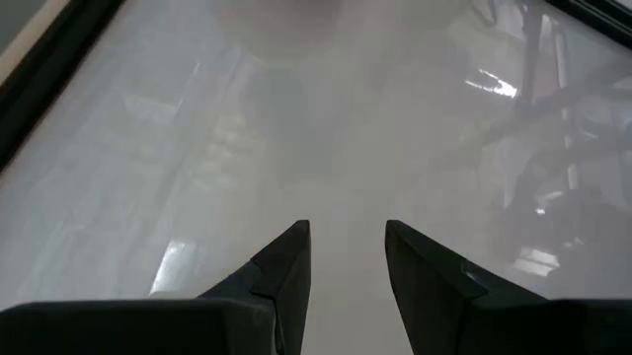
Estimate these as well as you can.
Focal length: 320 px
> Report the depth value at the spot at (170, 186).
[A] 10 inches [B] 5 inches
A
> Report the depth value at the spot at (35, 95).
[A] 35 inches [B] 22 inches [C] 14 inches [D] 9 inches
D
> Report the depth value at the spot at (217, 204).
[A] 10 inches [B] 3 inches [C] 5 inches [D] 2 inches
A
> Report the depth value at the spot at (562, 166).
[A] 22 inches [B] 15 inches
B
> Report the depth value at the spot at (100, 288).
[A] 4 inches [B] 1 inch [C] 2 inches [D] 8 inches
D
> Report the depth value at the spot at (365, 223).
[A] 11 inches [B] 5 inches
A
